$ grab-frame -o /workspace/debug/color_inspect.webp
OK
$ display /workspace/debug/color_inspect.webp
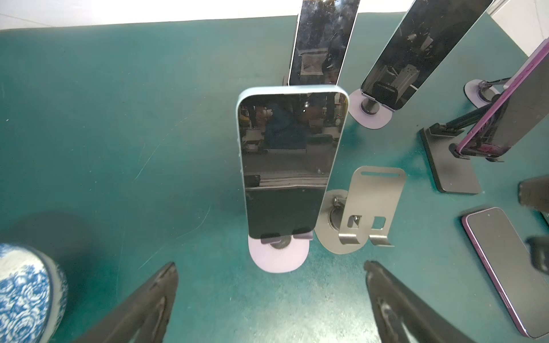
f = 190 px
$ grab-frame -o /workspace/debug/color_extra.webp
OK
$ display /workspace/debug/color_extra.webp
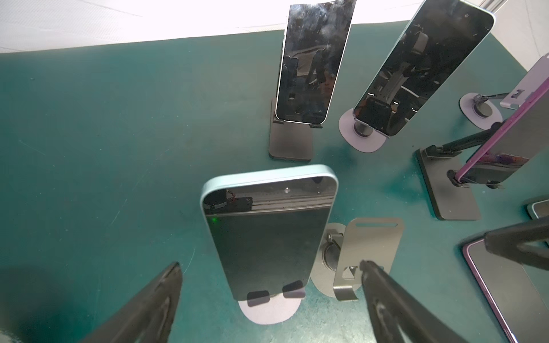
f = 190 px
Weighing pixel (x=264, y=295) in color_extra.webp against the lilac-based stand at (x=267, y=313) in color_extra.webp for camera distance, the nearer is pixel (x=264, y=295) in color_extra.webp.
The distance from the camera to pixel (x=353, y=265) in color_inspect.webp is 10.2 in.
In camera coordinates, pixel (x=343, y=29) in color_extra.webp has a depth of 8.4 in.
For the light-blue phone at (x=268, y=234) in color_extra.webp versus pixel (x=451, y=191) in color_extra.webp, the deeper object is pixel (x=451, y=191) in color_extra.webp.
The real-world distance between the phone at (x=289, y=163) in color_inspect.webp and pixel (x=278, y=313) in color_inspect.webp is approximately 7.4 in.
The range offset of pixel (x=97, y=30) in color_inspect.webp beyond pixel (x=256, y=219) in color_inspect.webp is 7.7 in.
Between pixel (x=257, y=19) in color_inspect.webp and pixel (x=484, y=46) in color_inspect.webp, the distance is 21.9 in.
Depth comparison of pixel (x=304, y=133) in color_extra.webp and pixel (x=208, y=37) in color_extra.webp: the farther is pixel (x=208, y=37) in color_extra.webp.
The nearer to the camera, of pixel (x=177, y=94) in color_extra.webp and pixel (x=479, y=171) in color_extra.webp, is pixel (x=479, y=171) in color_extra.webp.
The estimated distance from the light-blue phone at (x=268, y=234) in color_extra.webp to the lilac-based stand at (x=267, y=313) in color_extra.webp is 6.6 in.
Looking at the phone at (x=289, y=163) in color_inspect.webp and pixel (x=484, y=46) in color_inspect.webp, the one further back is pixel (x=484, y=46) in color_inspect.webp.
